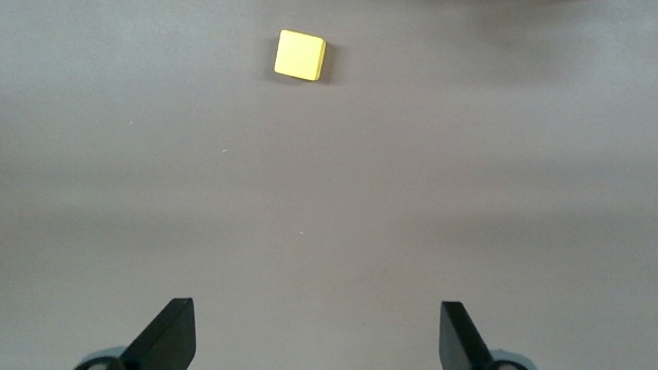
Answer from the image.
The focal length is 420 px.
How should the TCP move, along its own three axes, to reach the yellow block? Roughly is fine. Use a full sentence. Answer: In the tool frame, the yellow block is offset from the fingertips by 41 millimetres to the left, 146 millimetres up and 342 millimetres forward.
